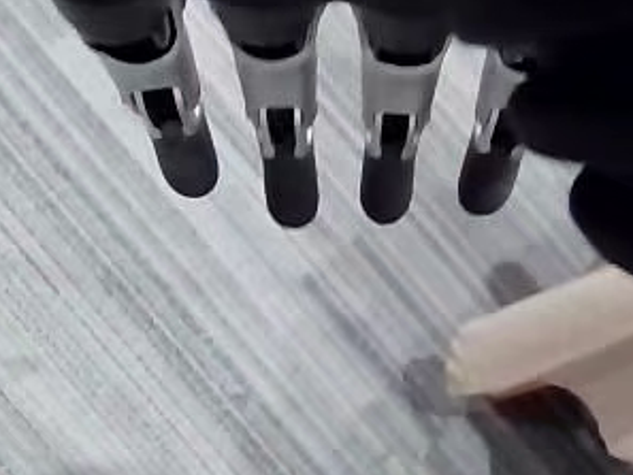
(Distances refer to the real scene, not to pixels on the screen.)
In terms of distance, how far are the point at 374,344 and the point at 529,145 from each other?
532 millimetres

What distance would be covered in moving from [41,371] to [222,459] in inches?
6.62

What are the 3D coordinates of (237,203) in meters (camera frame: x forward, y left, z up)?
(0.626, 0.070, 0.030)

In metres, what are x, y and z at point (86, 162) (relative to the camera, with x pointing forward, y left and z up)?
(0.647, 0.207, 0.066)

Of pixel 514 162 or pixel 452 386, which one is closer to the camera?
pixel 514 162

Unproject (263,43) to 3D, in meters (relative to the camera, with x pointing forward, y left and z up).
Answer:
(0.139, 0.010, 0.039)

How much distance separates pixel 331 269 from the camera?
0.61 metres

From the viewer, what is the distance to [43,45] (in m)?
0.68

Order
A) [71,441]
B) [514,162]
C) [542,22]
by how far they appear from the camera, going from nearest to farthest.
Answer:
1. [542,22]
2. [514,162]
3. [71,441]

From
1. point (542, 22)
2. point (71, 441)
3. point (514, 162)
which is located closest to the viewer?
point (542, 22)

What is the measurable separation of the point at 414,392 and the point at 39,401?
31.7 centimetres

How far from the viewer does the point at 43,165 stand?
0.64 meters

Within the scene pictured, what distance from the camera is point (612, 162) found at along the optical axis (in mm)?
58

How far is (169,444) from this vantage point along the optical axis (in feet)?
1.83

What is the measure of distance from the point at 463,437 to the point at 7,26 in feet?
1.88

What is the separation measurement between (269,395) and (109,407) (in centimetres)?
13.1

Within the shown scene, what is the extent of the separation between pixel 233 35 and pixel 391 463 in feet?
1.60

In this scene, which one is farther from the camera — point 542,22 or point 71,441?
point 71,441

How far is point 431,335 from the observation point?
0.60 meters

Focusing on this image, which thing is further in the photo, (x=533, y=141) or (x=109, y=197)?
(x=109, y=197)

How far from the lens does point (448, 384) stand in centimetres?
57.7

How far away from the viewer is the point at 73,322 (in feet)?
1.95

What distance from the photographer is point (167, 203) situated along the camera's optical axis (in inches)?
24.84
